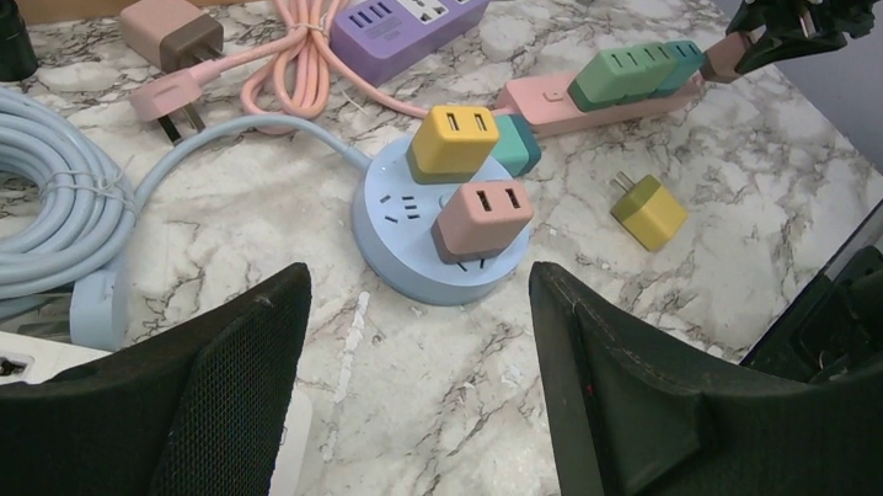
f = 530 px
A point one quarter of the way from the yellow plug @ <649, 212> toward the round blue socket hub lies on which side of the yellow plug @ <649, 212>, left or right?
Left.
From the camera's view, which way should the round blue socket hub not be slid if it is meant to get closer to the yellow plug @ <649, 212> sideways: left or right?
Left.
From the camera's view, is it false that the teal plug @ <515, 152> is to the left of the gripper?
Yes.
